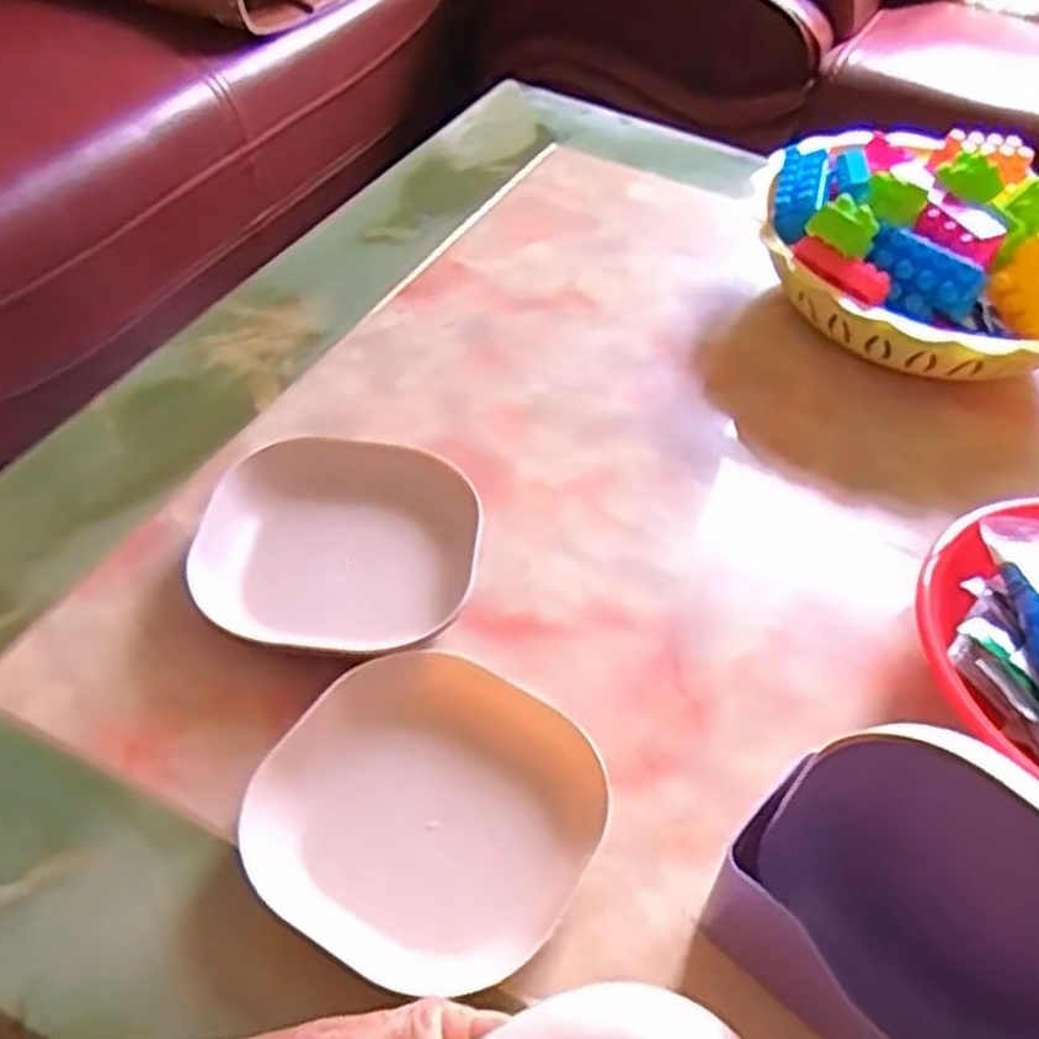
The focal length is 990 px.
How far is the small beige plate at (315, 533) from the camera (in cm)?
48.1
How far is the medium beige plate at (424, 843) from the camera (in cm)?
40.0
